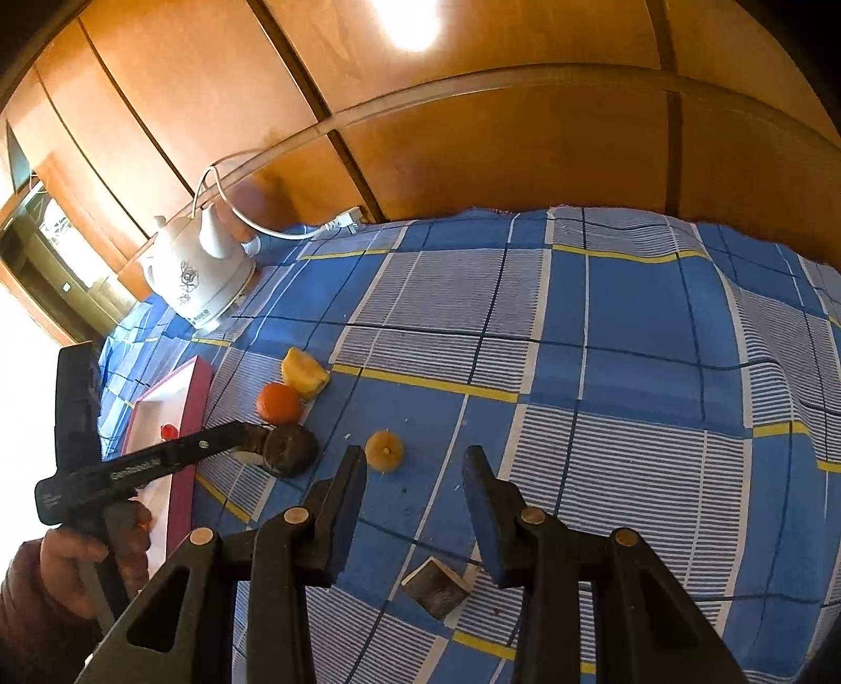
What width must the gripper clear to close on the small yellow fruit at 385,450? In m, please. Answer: 0.027 m
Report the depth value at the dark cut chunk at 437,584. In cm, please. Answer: 13.4 cm
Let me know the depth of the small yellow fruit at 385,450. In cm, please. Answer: 20.0 cm
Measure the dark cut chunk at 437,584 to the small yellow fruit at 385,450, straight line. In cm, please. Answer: 9.1 cm
